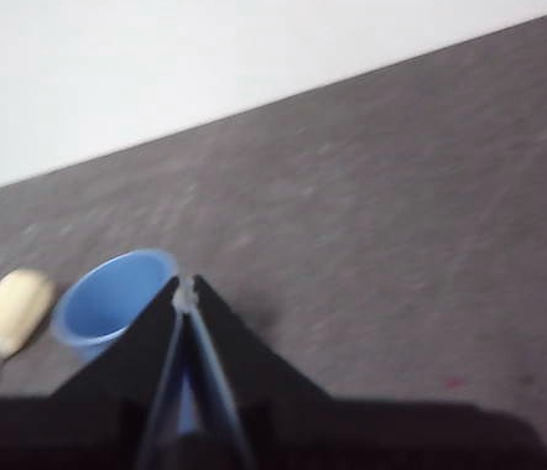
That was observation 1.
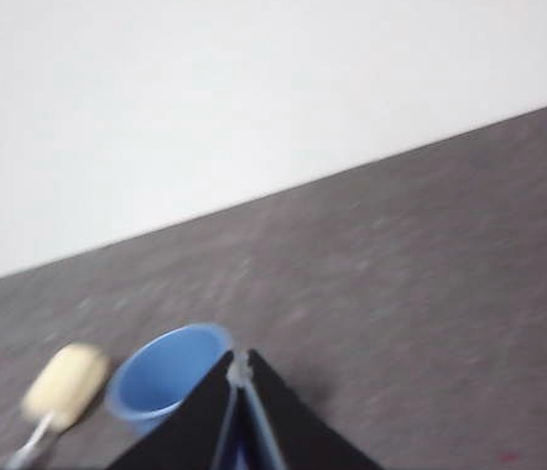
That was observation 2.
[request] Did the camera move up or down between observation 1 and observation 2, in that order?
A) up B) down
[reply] A)
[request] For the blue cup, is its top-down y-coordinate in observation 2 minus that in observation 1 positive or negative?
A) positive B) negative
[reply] A)
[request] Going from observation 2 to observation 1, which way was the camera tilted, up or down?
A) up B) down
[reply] B)
